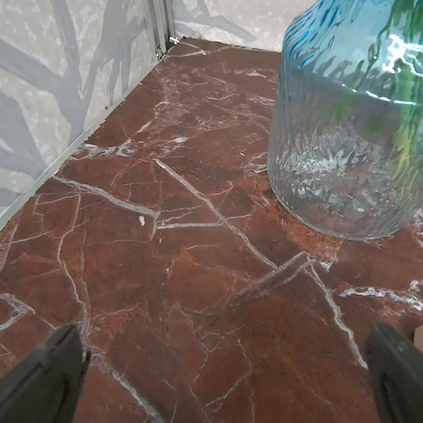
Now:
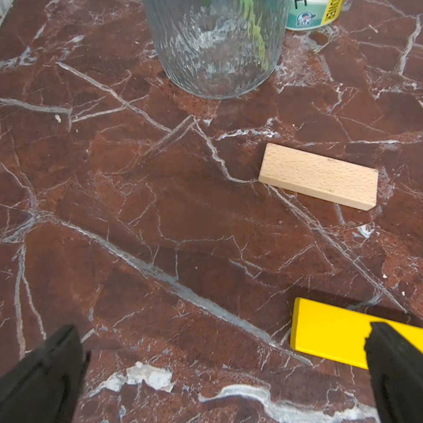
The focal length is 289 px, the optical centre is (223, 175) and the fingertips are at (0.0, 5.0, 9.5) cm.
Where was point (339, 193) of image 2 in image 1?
out of view
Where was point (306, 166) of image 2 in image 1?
out of view
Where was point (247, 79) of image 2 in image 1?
[379, 220]
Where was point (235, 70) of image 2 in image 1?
[365, 208]
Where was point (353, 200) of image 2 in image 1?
out of view
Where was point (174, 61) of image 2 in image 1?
[285, 181]
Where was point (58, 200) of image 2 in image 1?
[116, 335]
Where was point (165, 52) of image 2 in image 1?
[278, 169]
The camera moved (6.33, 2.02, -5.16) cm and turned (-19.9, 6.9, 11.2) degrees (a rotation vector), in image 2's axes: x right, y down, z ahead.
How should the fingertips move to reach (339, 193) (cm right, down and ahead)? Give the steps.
Same point in image 1: out of view, so can't triangulate
Depth: about 22.2 cm
Right of the camera = (x - centre x) * depth / focal length = (339 - 223) * 22.2 / 289 = 8.9 cm
Down from the camera = (y - centre y) * depth / focal length = (193 - 175) * 22.2 / 289 = 1.4 cm
Offset = (right, down, depth) - fingertips = (8.9, 1.4, 22.2) - (0.0, 5.0, 9.5) = (8.9, -3.6, 12.7) cm
Would closing now pinch that exact spot? no
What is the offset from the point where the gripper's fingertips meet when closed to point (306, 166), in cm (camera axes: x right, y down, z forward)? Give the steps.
Same point in image 1: out of view, so can't triangulate
Depth: about 23.1 cm
Right of the camera = (x - centre x) * depth / focal length = (306 - 223) * 23.1 / 289 = 6.6 cm
Down from the camera = (y - centre y) * depth / focal length = (166 - 175) * 23.1 / 289 = -0.7 cm
Offset = (right, down, depth) - fingertips = (6.6, -0.7, 23.1) - (0.0, 5.0, 9.5) = (6.6, -5.7, 13.6) cm
Would closing now pinch that exact spot? no
